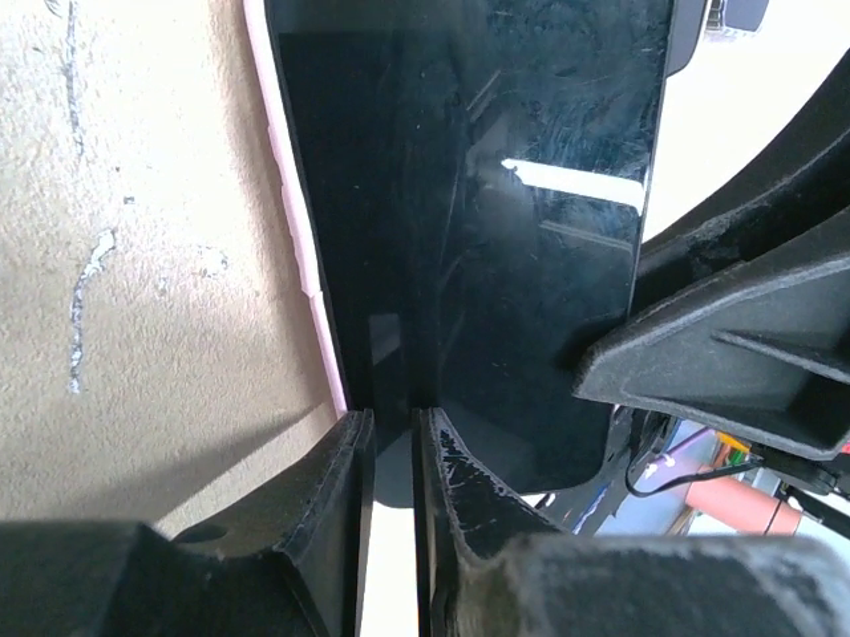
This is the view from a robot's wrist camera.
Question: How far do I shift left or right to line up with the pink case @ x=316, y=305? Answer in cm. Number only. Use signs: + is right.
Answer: -2

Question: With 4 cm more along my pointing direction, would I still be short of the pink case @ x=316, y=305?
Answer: No.

